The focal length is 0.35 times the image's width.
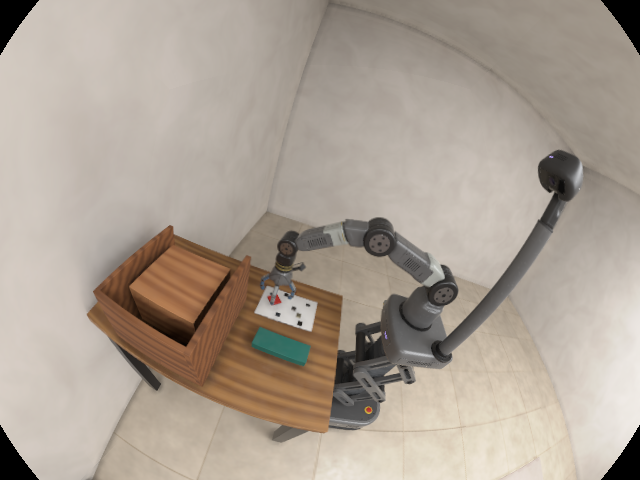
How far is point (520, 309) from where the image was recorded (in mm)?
2751

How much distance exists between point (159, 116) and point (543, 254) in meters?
5.077

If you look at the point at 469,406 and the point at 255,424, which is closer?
the point at 255,424

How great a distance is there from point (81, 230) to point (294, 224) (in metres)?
2.589

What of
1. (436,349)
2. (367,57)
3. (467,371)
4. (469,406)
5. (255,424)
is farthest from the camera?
(367,57)

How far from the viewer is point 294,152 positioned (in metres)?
2.590

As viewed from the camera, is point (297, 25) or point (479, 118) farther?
point (479, 118)

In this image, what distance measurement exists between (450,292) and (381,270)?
2129 mm

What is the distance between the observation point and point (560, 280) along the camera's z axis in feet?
6.665

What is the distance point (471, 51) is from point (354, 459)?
3.843 m

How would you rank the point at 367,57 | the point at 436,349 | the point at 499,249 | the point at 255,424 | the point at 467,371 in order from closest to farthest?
the point at 436,349, the point at 255,424, the point at 467,371, the point at 367,57, the point at 499,249

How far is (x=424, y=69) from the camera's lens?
183.5 cm

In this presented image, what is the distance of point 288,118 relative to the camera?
2.369 metres

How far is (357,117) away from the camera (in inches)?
89.68

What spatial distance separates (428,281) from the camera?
601mm

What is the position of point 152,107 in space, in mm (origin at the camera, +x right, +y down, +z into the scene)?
(-630, -499, 564)

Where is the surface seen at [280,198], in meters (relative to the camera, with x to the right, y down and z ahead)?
(-0.531, -0.558, 2.927)

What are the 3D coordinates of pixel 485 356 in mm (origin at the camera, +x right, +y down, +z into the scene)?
(1901, 1338, 1811)

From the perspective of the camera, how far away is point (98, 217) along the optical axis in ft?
1.630

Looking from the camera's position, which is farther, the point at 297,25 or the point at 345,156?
the point at 345,156

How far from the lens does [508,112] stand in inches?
71.36

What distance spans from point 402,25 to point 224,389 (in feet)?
10.919

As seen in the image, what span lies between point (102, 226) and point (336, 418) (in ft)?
4.540
